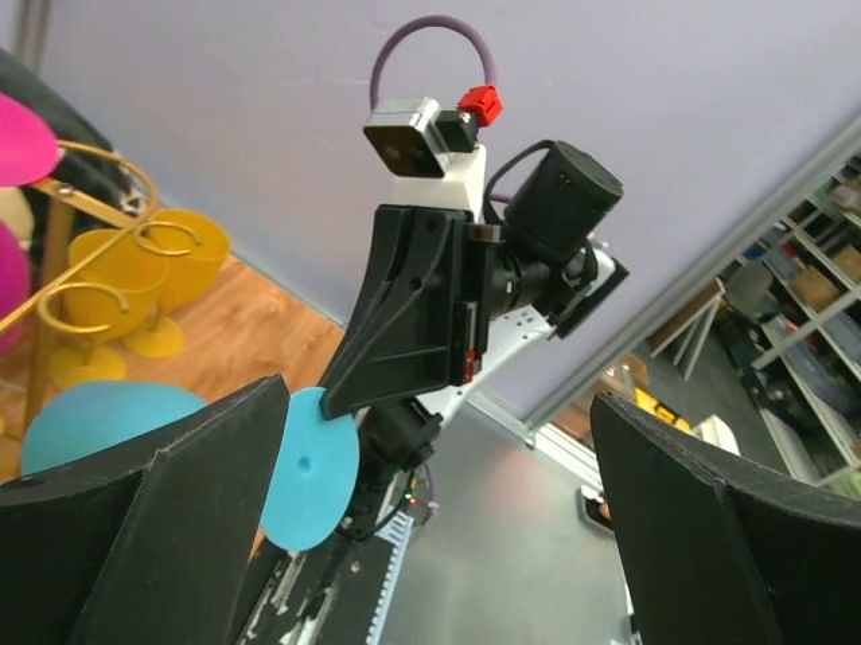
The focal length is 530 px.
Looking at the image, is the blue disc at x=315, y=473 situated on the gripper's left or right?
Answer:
Looks like left.
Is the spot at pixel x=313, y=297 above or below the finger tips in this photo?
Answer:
The spot at pixel x=313, y=297 appears above the finger tips in the photo.
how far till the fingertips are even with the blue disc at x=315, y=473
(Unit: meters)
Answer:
I'd say 0.023 meters.
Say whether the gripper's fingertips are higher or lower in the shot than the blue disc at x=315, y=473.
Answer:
The gripper's fingertips are higher in the shot.
